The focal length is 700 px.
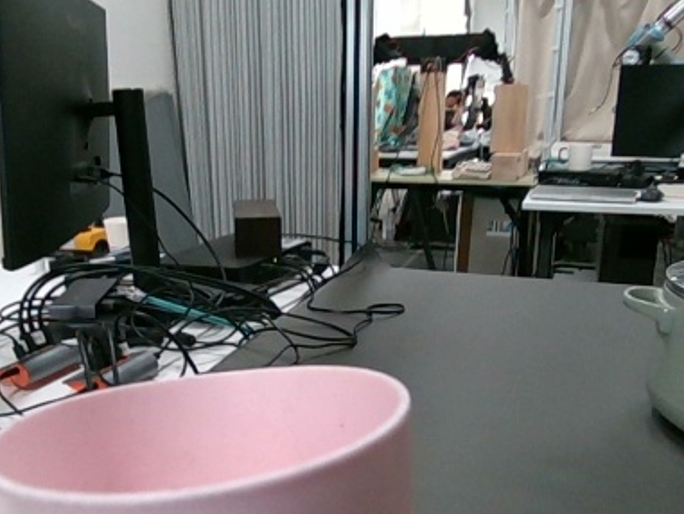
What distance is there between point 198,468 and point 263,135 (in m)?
2.518

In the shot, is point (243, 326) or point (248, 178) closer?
point (243, 326)

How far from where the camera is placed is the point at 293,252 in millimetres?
1304

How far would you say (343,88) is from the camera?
1.298 meters

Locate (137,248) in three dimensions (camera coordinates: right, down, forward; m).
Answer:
(-0.295, -0.011, 0.985)

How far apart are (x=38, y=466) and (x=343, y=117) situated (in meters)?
1.230

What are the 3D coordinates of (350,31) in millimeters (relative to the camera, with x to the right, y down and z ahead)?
(13, -404, 1303)

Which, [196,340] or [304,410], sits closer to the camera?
[304,410]

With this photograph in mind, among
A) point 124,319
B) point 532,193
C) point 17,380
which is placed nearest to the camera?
point 17,380

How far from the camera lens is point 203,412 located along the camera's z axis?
0.140 metres

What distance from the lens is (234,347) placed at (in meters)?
0.899

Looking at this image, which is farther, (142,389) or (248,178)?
(248,178)

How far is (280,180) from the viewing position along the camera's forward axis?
8.550ft

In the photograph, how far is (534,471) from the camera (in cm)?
59.6

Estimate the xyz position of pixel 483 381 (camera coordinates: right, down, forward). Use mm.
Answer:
(159, 142, 792)

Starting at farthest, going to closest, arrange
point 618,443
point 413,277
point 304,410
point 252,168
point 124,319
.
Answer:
point 252,168 > point 413,277 > point 124,319 > point 618,443 > point 304,410

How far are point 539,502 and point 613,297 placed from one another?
667 millimetres

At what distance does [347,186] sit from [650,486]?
87.0cm

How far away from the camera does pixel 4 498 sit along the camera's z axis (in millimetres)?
84

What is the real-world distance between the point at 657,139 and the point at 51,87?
7.587 feet

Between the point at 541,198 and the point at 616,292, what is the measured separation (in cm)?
119.7

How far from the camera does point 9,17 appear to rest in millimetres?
690

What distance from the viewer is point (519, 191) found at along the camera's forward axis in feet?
8.848
